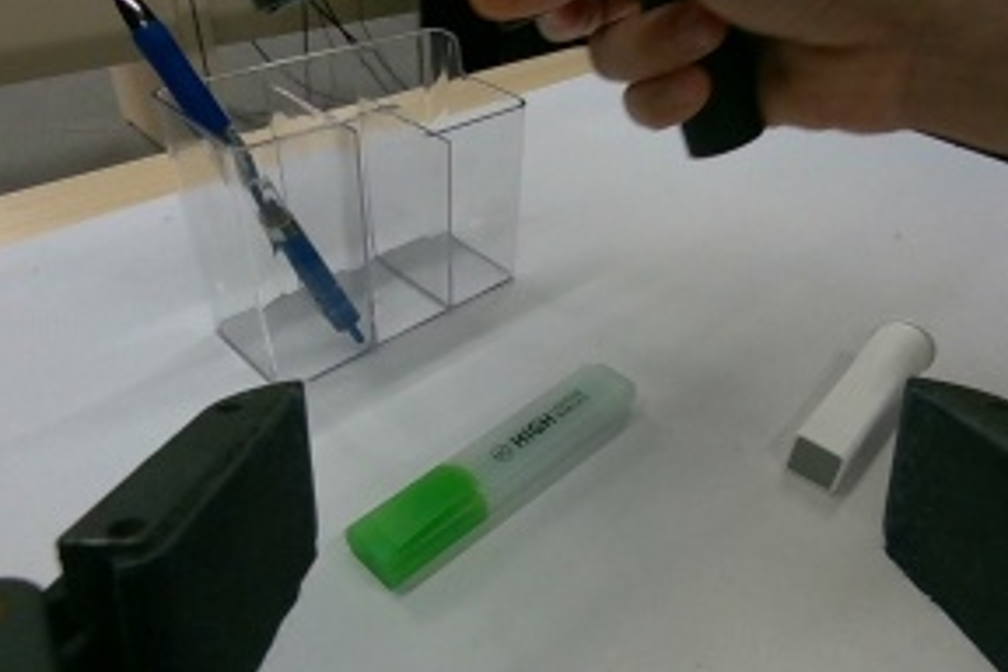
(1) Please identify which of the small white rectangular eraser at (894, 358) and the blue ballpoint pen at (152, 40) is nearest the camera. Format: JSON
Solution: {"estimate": "blue ballpoint pen"}
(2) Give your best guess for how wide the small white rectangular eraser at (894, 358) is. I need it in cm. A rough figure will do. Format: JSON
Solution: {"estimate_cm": 2}
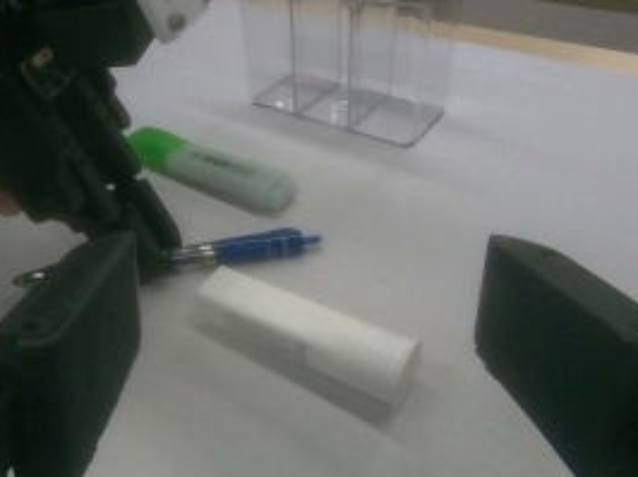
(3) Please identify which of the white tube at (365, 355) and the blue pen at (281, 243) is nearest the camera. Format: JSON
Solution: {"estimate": "white tube"}
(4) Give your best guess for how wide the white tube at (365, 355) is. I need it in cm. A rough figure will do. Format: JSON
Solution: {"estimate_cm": 2}
